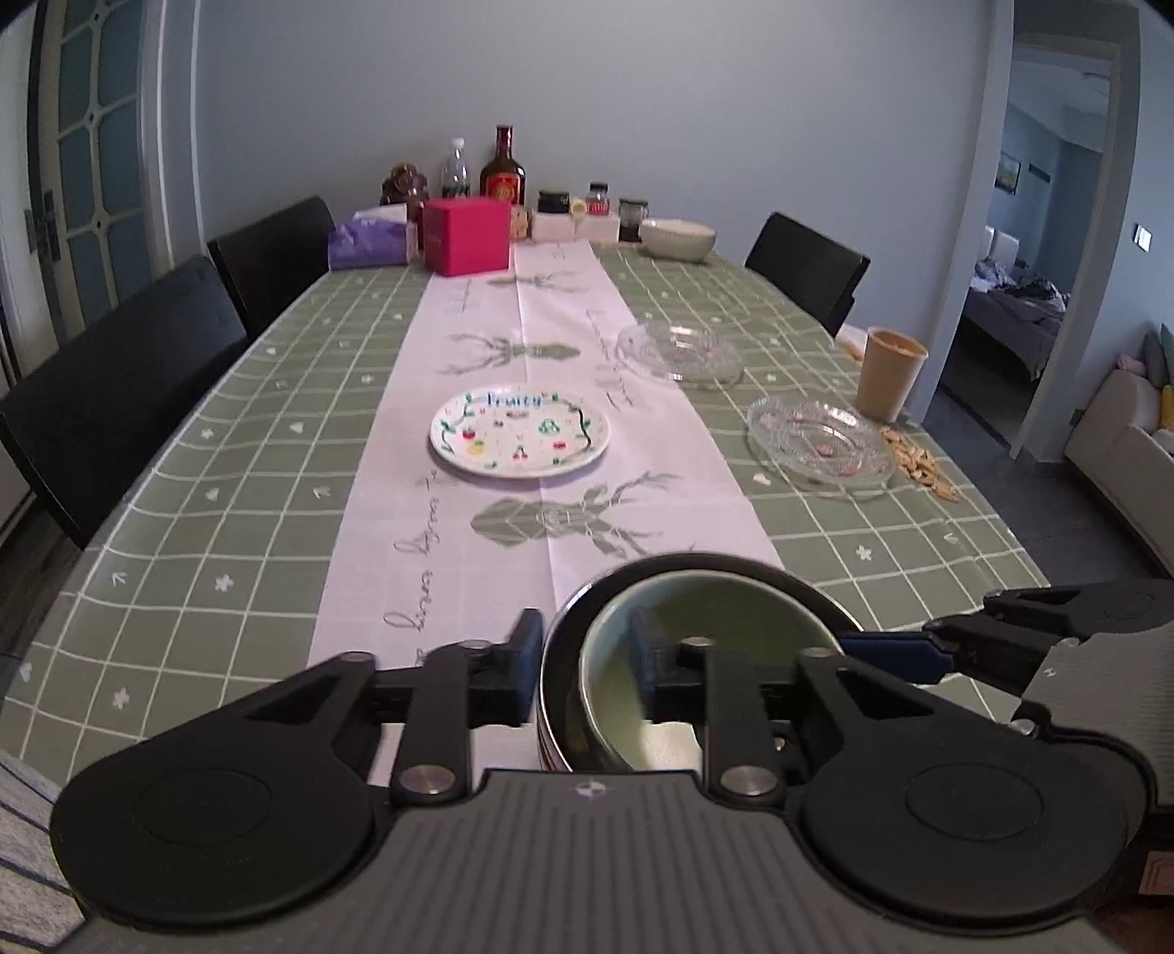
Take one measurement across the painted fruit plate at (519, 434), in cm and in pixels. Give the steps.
Physical size ≈ 14.5 cm
Opposite edges: (429, 432), (609, 432)
Size in the image = 609 - 429 = 180 px
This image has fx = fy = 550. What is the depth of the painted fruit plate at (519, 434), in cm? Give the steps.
Depth = focal length · physical size / size in the image = 550 · 14.5 / 180 = 44.3 cm
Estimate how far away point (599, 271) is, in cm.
87.7
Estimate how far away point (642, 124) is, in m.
1.007
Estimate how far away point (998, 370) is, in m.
2.853
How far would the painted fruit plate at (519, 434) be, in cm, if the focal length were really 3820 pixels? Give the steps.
Depth = focal length · physical size / size in the image = 3820 · 14.5 / 180 = 307.7 cm
